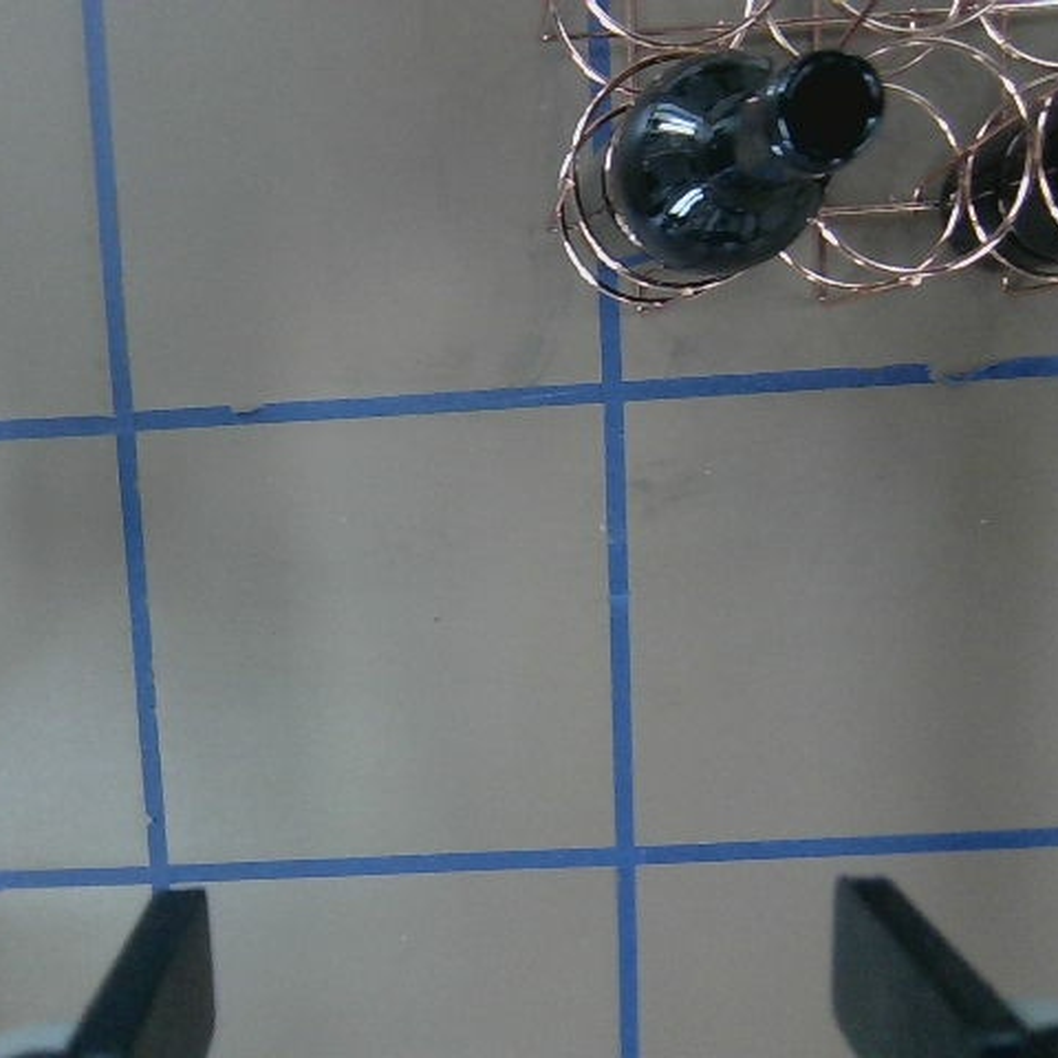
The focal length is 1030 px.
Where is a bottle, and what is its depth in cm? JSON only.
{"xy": [726, 153], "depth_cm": 30.4}
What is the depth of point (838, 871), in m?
0.526
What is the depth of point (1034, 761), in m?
0.516
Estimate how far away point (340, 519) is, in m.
0.515
